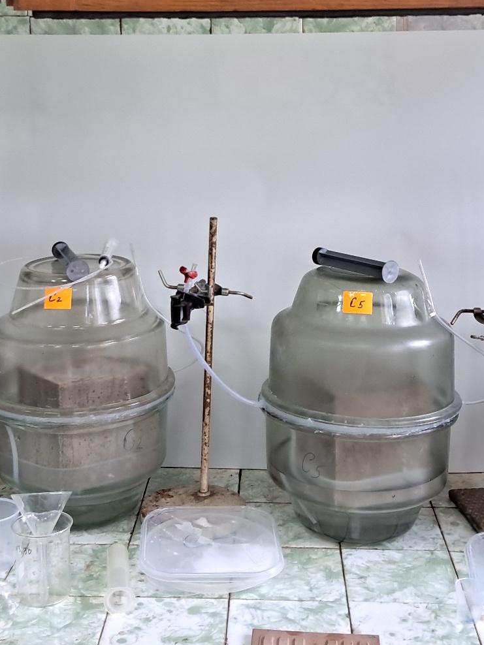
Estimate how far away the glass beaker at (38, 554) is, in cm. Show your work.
Edge pixels: (22, 518), (25, 605)
Real span ≈ 11.3 cm
Span in pixels = sqrt((25 - 22)^2 + (605 - 518)^2) = 87 px
Focal length ≈ 1040 px
Distance = focal length * real span / span in pixels = 1040 * 11.3 / 87 = 135.1 cm
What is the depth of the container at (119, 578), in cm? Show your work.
Edge pixels: (120, 542), (119, 613)
Real span ≈ 9.4 cm
Span in pixels = sqrt((120 - 119)^2 + (613 - 542)^2) = 71 px
Distance = focal length * real span / span in pixels = 1040 * 9.4 / 71 = 137.7 cm
